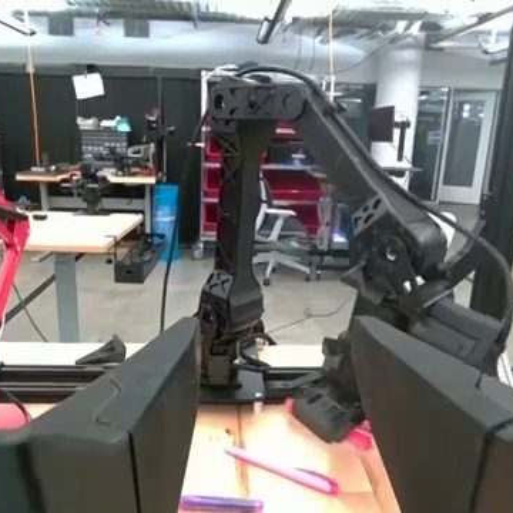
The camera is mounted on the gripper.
Operator: The pink-red marker near [312, 479] sideways from the fingers: how far? Reply in plain English.
Robot: Approximately 6.8 centimetres right.
Operator: fingertips to the pink-red marker near [312, 479], forward component along the approach axis only? Reply in plain English.
Robot: That'd be 28.6 centimetres.
